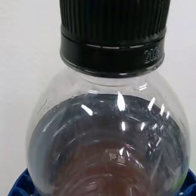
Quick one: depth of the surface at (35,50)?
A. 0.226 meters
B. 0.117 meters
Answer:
A
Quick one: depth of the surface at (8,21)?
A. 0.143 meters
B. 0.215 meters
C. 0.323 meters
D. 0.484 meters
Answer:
B
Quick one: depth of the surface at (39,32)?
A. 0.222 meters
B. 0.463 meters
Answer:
A
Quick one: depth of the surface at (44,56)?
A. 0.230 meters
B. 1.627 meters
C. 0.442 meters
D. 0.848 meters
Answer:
A
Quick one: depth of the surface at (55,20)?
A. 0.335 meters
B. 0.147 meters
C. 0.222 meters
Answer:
C
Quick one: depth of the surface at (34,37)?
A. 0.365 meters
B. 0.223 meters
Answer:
B
